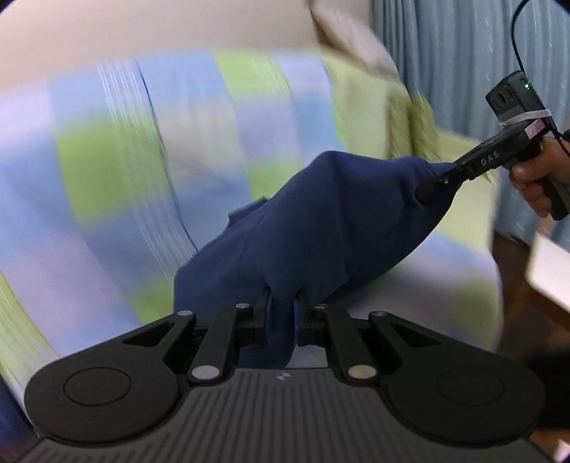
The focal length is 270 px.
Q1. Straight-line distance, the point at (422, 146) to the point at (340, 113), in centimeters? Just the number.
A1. 53.9

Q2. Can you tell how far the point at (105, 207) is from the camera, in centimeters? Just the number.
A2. 42.0

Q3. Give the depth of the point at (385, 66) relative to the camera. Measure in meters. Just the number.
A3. 1.153

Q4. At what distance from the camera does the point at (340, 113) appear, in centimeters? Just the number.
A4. 88.1

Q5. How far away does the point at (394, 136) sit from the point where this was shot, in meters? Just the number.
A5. 1.175

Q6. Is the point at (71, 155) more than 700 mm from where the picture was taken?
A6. no

